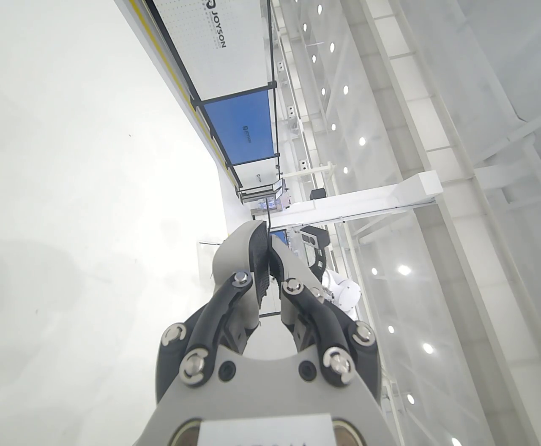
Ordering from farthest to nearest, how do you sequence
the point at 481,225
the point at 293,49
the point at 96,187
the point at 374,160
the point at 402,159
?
the point at 293,49, the point at 374,160, the point at 402,159, the point at 481,225, the point at 96,187

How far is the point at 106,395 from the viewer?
167 mm

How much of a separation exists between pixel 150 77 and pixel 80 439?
497 mm

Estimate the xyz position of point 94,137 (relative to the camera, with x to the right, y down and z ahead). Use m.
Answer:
(-0.191, -0.110, 0.209)

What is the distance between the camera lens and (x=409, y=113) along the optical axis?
3.035 metres

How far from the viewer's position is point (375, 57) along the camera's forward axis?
356.9 centimetres

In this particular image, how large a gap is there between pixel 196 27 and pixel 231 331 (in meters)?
2.398

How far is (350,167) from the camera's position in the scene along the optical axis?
4.662m

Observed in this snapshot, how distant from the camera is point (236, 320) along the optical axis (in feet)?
0.297

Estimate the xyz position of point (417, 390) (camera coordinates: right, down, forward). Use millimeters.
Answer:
(2993, 3072, 3654)

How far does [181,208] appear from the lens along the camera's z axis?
38.8 cm

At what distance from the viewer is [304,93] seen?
16.988 feet

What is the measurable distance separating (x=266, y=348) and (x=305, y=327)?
1.124m

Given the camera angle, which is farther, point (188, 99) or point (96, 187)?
point (188, 99)

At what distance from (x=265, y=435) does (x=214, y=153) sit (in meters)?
3.217

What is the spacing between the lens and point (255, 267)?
0.359 feet

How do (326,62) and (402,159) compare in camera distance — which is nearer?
(402,159)

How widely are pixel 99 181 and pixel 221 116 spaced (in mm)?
2725

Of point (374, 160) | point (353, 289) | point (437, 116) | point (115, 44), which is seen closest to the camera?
point (115, 44)

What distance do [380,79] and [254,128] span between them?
9.411 ft

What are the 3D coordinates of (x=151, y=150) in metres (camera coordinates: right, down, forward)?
(-0.191, -0.142, 0.317)

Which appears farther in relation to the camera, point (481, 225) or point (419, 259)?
point (419, 259)

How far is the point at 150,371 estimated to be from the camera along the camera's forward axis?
0.745 feet
